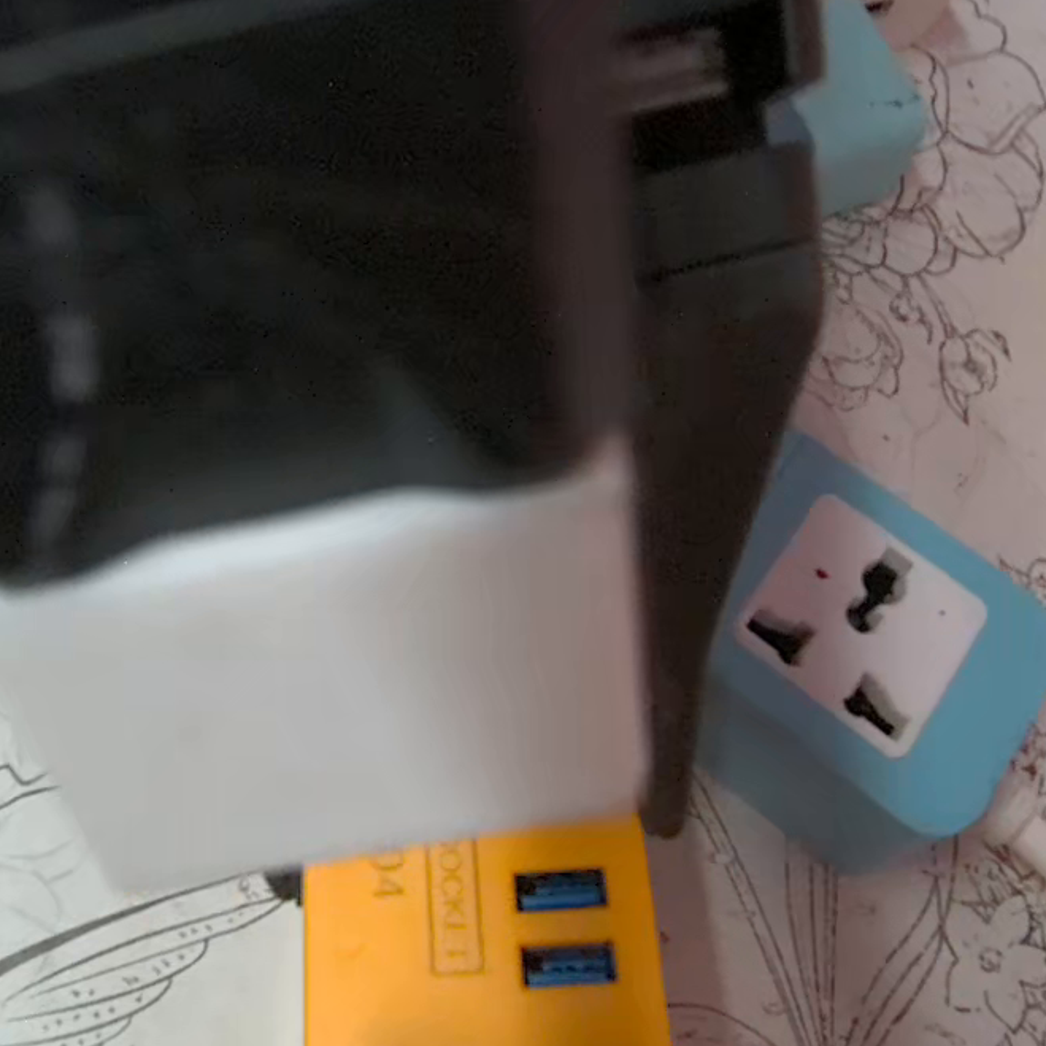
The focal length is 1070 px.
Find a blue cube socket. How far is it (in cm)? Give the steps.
Location: (889, 657)
Edges: (762, 810), (946, 534)
Size in the image = sqrt((946 - 762)^2 + (810 - 534)^2) = 332 px
Actual size ≈ 5.6 cm
Depth = focal length * actual size / size in the image = 1070 * 5.6 / 332 = 18.0 cm
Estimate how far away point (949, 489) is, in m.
0.229
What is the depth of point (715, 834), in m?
0.200
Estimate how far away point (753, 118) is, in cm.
11.4
